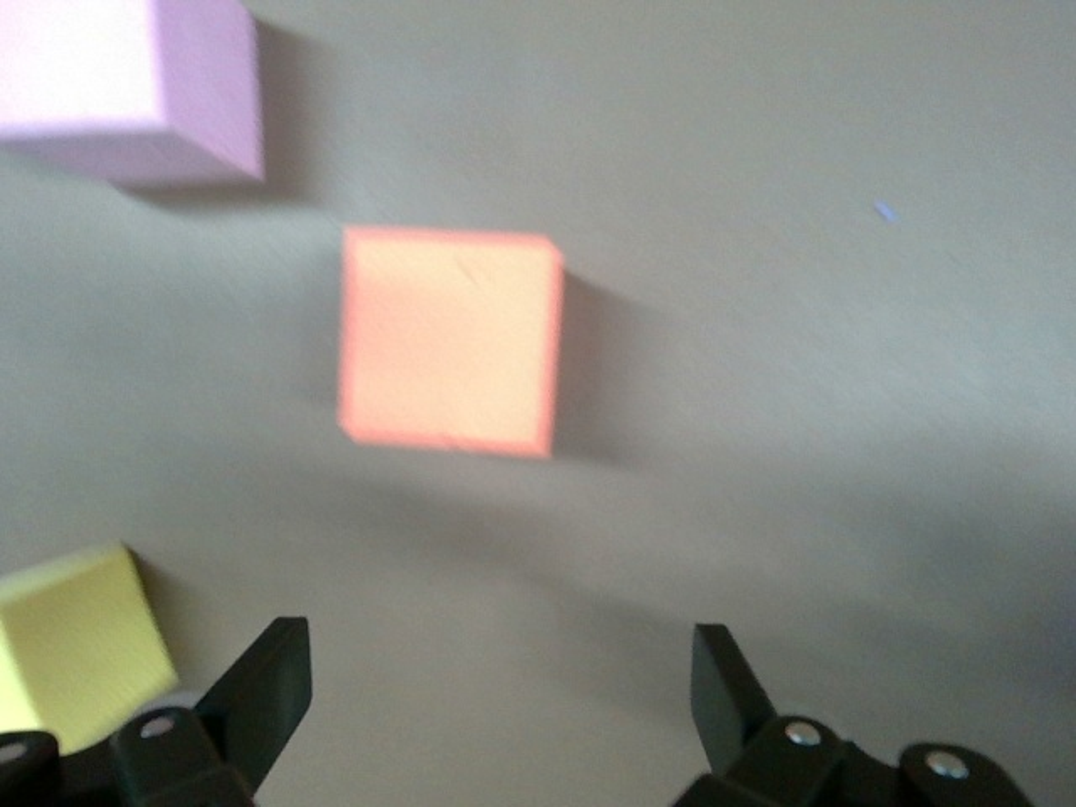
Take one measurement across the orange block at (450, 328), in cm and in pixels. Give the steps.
Physical span ≈ 6.2 cm
Edges: (445, 449), (455, 232)
Span in pixels = √((455 − 445)² + (449 − 232)²) = 217 px
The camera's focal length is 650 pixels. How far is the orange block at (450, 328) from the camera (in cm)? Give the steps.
Distance = focal length × physical span / span in pixels = 650 × 6.2 / 217 = 18.6 cm
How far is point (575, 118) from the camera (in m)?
0.238
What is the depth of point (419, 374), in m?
0.187
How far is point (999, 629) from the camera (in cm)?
24.8
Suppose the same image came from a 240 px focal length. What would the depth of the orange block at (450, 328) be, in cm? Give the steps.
Distance = focal length × physical span / span in pixels = 240 × 6.2 / 217 = 6.9 cm
